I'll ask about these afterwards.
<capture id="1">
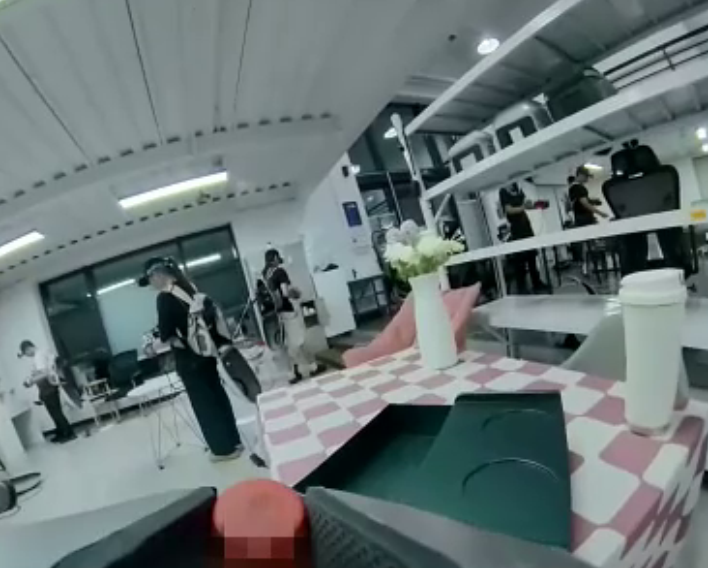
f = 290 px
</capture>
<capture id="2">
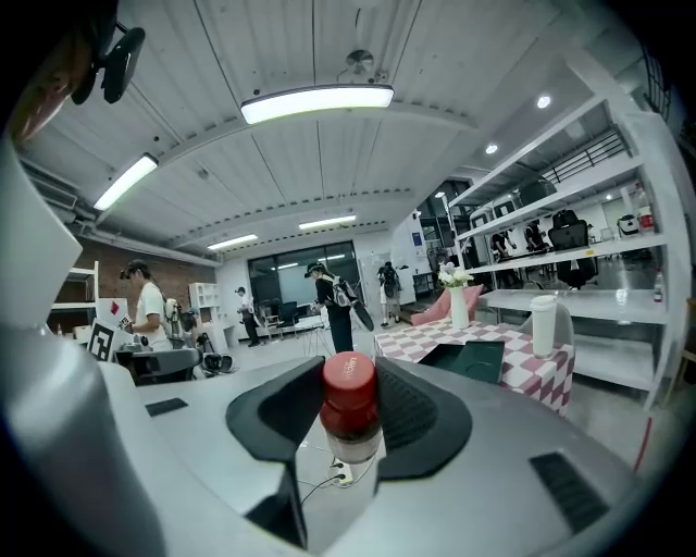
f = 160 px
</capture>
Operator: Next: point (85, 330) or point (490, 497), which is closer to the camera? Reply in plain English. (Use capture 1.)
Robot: Point (490, 497) is in front.
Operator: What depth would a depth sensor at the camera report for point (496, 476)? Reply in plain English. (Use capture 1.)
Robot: That's 0.23 m.
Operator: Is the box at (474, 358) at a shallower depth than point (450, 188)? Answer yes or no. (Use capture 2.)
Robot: Yes
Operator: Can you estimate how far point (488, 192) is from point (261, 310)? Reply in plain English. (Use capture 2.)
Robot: Approximately 5.97 m.
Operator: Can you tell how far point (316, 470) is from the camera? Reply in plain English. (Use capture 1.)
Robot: It's 0.31 m away.
